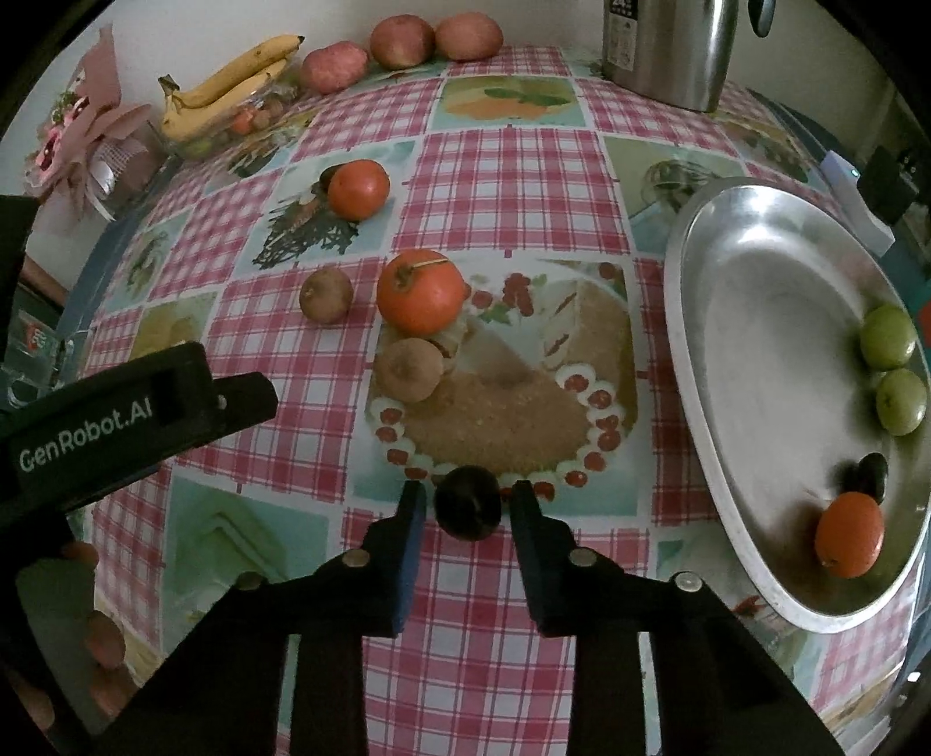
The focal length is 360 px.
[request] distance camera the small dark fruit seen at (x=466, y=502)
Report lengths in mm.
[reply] 112
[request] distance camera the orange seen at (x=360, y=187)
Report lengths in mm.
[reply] 162
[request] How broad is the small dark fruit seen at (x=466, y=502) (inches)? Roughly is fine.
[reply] 1
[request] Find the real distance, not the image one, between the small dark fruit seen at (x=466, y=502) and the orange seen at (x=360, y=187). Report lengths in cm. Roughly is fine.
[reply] 17
